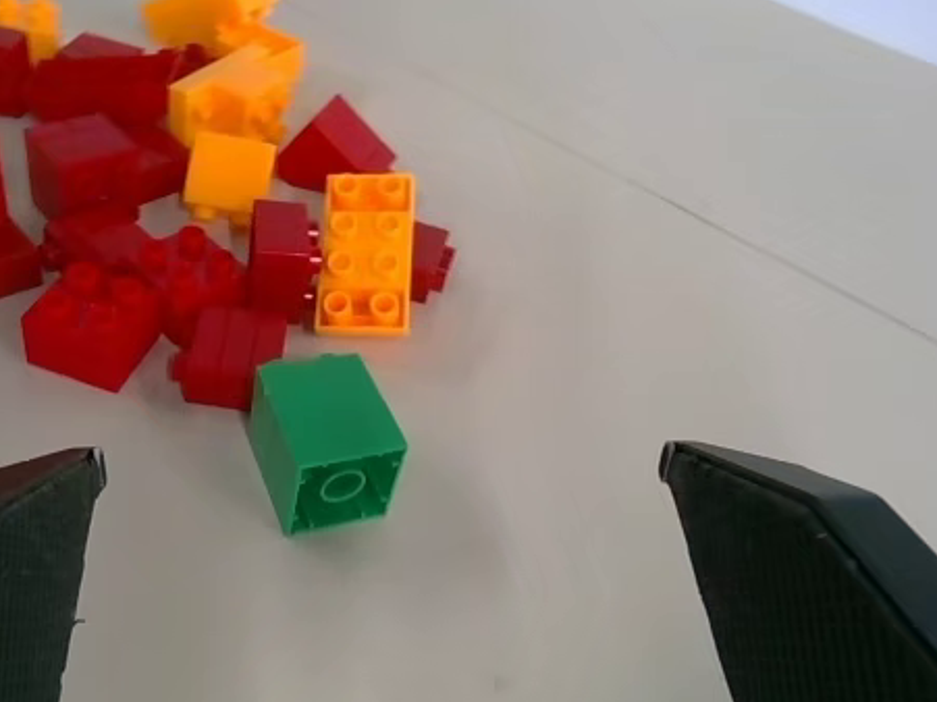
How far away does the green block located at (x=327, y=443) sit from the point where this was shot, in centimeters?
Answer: Somewhere near 22.2 cm.
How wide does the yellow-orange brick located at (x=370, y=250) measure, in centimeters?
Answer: roughly 3.1 cm
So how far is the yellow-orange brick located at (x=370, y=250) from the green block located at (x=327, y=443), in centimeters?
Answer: My estimate is 9.5 cm.
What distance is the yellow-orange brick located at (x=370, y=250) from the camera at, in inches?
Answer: It's 11.4 in away.
